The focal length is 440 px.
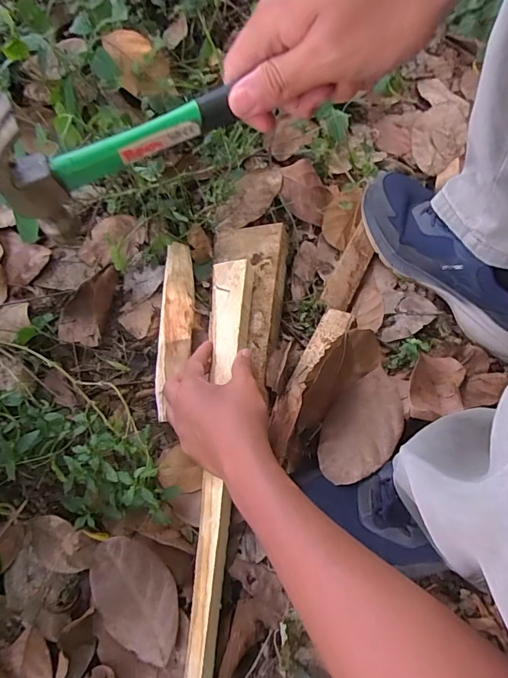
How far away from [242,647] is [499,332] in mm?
418

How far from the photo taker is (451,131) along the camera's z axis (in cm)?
65.4

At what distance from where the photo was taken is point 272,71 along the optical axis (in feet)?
0.781

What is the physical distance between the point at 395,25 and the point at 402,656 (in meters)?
0.308

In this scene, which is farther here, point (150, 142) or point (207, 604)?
point (207, 604)

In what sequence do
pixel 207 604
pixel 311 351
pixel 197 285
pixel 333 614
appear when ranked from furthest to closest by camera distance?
1. pixel 197 285
2. pixel 311 351
3. pixel 207 604
4. pixel 333 614

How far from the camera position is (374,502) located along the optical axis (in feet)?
1.284

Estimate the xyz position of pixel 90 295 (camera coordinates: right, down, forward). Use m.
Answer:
(-0.190, -0.050, 0.510)

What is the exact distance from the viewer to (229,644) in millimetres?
380

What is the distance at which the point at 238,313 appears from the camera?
470 mm

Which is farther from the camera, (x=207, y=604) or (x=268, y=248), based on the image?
(x=268, y=248)

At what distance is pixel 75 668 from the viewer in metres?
0.378

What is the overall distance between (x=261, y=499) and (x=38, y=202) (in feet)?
0.790

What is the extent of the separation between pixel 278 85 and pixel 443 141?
515mm

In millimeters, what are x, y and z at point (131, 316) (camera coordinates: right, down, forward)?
(-143, -27, 514)

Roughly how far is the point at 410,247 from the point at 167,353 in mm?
312

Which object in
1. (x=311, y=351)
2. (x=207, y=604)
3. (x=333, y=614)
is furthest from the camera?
(x=311, y=351)

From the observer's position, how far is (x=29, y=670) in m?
0.372

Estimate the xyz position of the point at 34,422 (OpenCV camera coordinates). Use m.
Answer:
(-0.208, 0.079, 0.417)

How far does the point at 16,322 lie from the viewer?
46.6 cm

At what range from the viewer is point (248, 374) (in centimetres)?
41.8

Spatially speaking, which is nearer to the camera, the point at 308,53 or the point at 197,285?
the point at 308,53

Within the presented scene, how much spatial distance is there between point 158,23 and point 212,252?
435 millimetres
